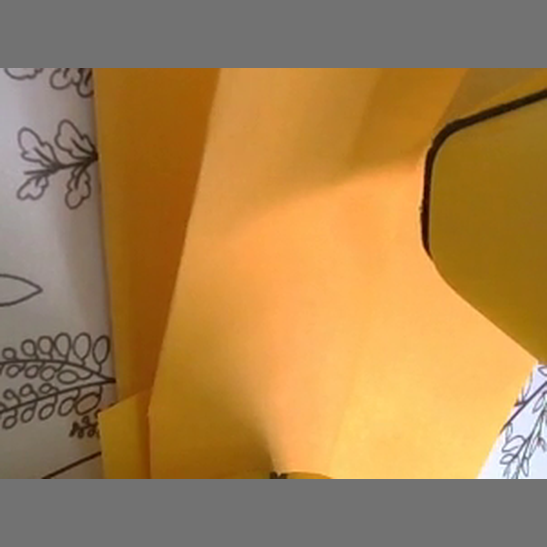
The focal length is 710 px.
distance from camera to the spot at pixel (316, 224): 9 cm.
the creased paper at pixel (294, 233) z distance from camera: 9 cm.
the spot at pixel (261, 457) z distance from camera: 9 cm.
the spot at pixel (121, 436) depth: 8 cm.
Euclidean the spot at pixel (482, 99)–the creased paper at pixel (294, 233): 4 cm.
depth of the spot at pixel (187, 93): 8 cm.
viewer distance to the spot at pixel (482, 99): 11 cm.
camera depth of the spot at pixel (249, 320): 9 cm.
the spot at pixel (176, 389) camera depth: 8 cm.
